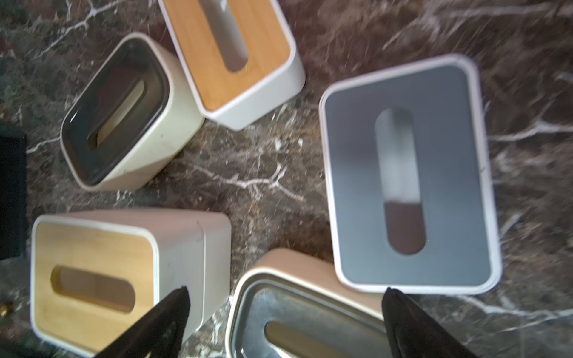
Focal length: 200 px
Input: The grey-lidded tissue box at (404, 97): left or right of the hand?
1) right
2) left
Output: 1
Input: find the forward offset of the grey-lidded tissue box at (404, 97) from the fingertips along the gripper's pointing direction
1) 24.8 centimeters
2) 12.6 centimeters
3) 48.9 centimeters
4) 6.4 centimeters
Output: 2
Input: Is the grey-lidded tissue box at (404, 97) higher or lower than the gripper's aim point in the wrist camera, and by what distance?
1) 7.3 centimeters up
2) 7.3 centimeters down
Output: 1
